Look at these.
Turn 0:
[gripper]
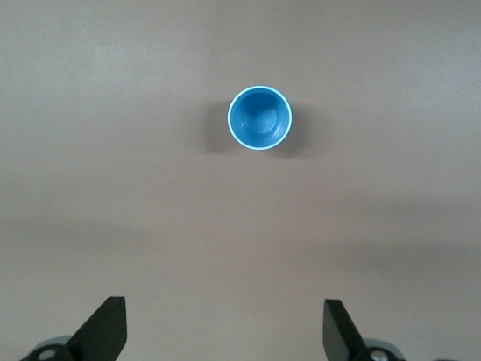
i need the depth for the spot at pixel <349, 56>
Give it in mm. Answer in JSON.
{"result_mm": 494}
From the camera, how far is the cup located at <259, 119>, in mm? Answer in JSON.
{"result_mm": 515}
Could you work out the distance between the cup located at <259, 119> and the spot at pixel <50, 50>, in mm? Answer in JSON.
{"result_mm": 336}
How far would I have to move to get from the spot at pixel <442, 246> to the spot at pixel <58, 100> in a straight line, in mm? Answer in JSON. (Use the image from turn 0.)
{"result_mm": 654}
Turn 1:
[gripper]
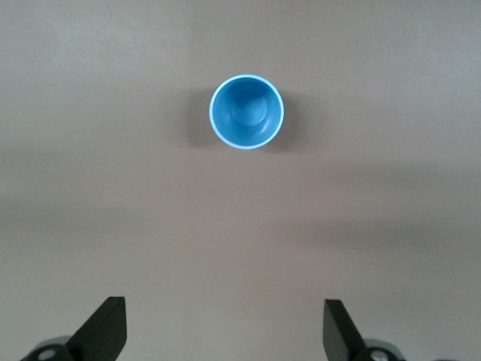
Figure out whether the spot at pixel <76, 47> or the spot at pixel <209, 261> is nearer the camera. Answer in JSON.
{"result": "spot at pixel <76, 47>"}
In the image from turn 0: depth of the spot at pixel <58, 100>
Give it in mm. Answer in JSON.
{"result_mm": 535}
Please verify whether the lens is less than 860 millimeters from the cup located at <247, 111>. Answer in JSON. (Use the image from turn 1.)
{"result": true}
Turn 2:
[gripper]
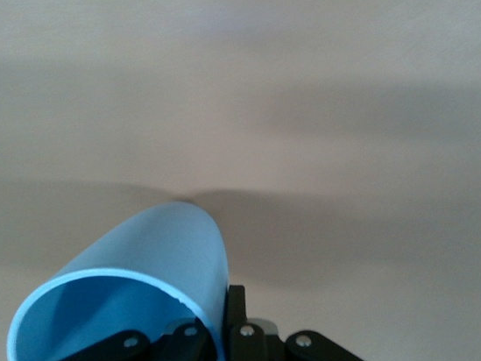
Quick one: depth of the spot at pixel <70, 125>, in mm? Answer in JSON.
{"result_mm": 222}
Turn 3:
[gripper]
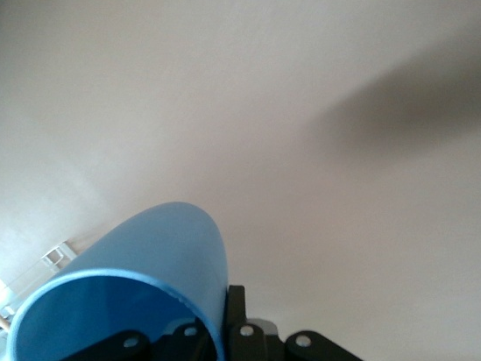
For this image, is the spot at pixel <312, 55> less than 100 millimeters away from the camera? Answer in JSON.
{"result": false}
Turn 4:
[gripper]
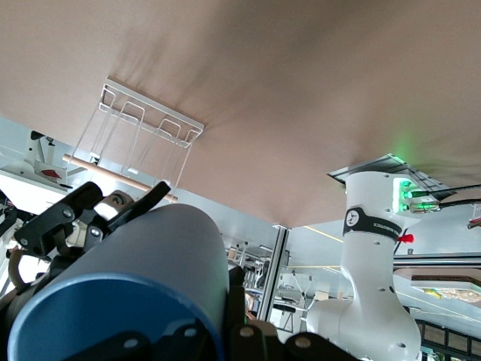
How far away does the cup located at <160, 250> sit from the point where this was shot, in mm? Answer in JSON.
{"result_mm": 131}
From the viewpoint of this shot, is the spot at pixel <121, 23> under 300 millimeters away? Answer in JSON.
{"result": false}
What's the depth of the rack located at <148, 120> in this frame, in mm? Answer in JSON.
{"result_mm": 818}
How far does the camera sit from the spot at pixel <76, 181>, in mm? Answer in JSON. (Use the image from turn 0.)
{"result_mm": 556}
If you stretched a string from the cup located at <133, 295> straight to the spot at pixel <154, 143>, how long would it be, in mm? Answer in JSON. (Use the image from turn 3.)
{"result_mm": 333}
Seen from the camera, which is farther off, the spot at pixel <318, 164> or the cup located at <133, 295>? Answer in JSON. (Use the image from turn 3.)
{"result": "spot at pixel <318, 164>"}
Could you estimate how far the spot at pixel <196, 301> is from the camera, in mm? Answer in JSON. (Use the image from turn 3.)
{"result_mm": 110}
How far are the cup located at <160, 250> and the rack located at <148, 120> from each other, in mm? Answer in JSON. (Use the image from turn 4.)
{"result_mm": 733}
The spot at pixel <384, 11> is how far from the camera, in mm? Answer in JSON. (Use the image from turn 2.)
{"result_mm": 190}
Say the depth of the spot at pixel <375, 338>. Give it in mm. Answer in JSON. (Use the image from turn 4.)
{"result_mm": 596}
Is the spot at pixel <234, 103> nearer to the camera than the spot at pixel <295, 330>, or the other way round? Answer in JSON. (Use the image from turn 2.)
{"result": "spot at pixel <234, 103>"}
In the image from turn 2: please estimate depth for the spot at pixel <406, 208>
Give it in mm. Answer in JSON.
{"result_mm": 234}
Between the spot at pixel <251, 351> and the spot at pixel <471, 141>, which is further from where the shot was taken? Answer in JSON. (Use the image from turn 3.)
{"result": "spot at pixel <471, 141>"}
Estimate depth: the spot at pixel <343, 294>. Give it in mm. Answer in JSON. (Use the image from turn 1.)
{"result_mm": 521}
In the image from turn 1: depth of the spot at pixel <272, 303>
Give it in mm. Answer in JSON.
{"result_mm": 532}
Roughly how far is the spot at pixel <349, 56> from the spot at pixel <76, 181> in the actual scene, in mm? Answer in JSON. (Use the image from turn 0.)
{"result_mm": 469}
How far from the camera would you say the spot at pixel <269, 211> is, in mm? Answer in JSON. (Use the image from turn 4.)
{"result_mm": 1268}
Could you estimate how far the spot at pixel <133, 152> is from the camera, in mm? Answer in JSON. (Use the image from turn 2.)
{"result_mm": 227}
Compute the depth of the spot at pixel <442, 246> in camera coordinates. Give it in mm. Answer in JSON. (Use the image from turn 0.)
{"result_mm": 534}
